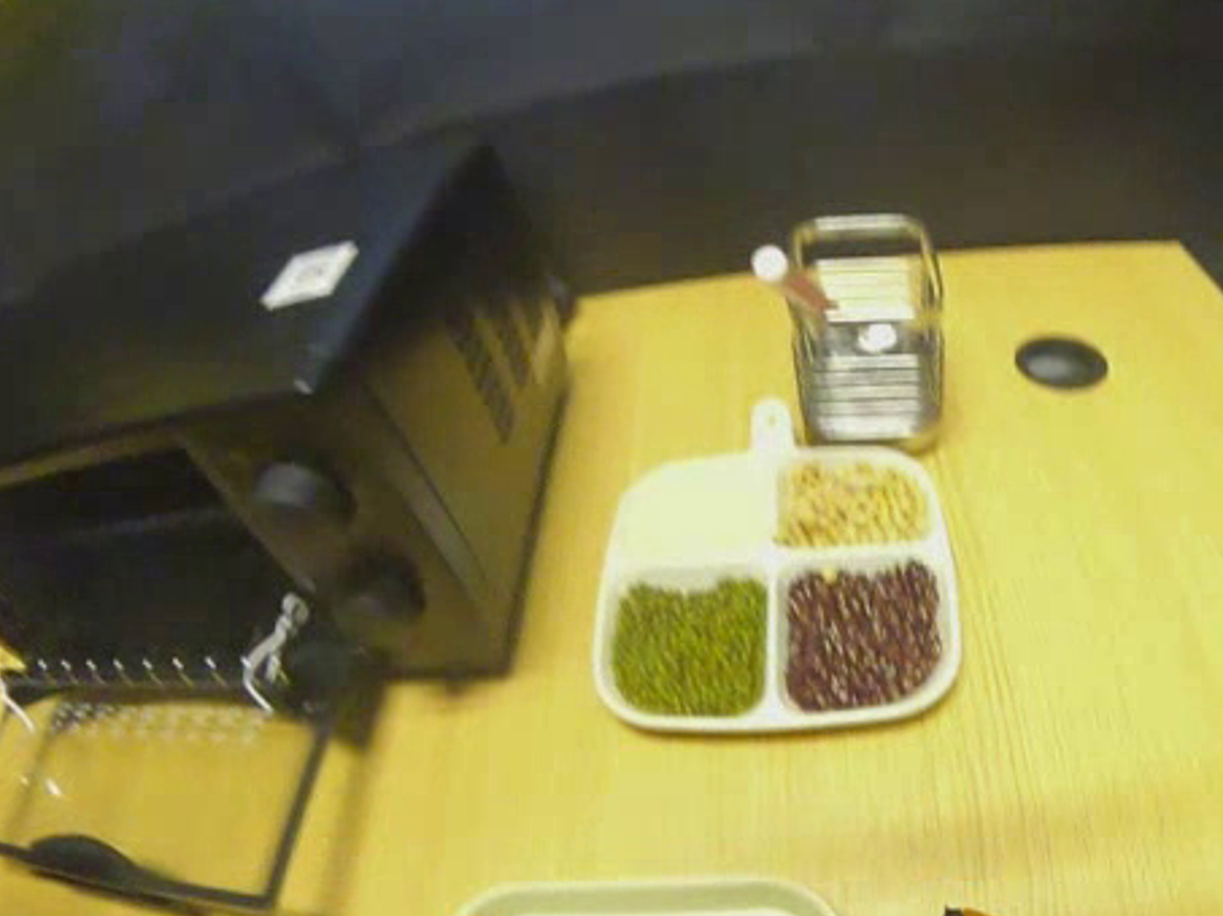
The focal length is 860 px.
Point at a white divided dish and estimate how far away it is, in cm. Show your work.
Position in the image: (697, 506)
Edge pixels: (603, 566), (951, 566)
Span in pixels = 951 - 603 = 348 px
Physical span: about 15.9 cm
Distance from the camera = focal length * physical span / span in pixels = 860 * 15.9 / 348 = 39.3 cm
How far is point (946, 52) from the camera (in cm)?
40.9
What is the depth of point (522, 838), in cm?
33.5
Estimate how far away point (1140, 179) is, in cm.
46.6
